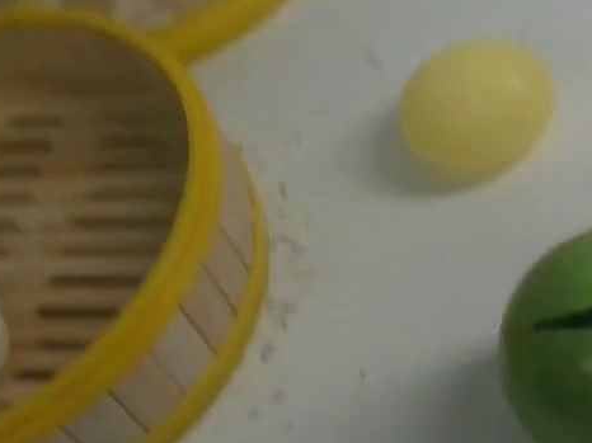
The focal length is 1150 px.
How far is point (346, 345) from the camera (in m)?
0.399
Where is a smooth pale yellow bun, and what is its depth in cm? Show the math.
Position in the image: (477, 100)
Endpoints: (436, 168), (517, 45)
Span in the image = √((517 - 436)² + (168 - 45)²) = 147 px
Actual span ≈ 5.0 cm
Depth = focal length · actual span / span in the image = 1150 · 5.0 / 147 = 39.1 cm
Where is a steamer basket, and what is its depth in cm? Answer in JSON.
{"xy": [70, 198], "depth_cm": 43.9}
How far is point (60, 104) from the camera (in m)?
0.469
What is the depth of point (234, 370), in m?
0.407
